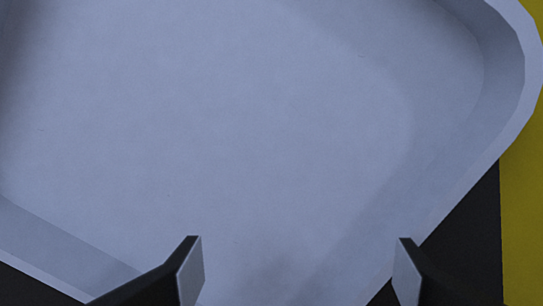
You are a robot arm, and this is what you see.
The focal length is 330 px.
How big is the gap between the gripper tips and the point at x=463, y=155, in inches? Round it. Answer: 3 in
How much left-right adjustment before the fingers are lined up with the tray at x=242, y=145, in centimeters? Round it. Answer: left 3 cm
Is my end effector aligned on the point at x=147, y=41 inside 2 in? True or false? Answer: false
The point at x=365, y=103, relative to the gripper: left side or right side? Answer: right
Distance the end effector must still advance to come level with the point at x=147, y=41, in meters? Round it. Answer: 0.05 m
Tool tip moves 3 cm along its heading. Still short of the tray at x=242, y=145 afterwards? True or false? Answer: true
